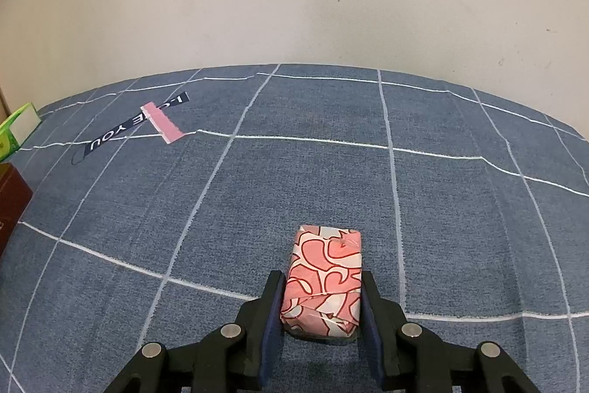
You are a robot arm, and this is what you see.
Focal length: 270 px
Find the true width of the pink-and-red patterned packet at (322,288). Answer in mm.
30
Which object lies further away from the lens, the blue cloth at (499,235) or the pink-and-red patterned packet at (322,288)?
blue cloth
